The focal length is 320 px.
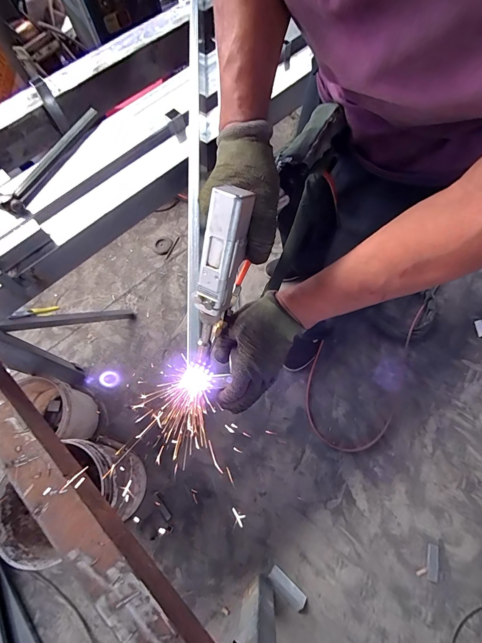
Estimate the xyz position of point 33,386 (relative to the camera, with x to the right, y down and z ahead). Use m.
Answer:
(-0.739, 0.232, 1.145)

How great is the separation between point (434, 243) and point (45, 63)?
2.02 metres

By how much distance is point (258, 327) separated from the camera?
41.2 centimetres

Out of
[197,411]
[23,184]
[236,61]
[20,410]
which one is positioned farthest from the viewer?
[23,184]

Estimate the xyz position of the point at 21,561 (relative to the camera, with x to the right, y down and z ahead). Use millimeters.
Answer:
(-551, 601, 808)

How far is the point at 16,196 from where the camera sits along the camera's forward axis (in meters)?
0.74

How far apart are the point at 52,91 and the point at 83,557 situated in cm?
104.6

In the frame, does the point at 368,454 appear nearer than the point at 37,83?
No

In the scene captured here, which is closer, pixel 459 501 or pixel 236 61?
pixel 236 61

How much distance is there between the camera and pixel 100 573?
53.8 centimetres

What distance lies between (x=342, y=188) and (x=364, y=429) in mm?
912

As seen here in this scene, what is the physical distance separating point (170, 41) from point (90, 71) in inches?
9.70

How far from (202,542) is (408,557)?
671 mm

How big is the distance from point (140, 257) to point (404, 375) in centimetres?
124.4

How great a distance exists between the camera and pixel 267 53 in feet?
1.11

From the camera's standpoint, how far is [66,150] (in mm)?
800

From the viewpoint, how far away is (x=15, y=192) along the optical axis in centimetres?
74.9

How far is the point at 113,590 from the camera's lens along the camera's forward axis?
0.53m

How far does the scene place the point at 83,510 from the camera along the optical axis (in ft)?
1.90

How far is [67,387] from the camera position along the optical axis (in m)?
1.10

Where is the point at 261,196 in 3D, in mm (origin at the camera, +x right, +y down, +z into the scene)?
(21, -130, 336)

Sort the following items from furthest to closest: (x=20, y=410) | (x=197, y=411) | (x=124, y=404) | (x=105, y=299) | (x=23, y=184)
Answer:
(x=105, y=299) → (x=124, y=404) → (x=23, y=184) → (x=20, y=410) → (x=197, y=411)

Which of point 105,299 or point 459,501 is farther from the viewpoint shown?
point 105,299
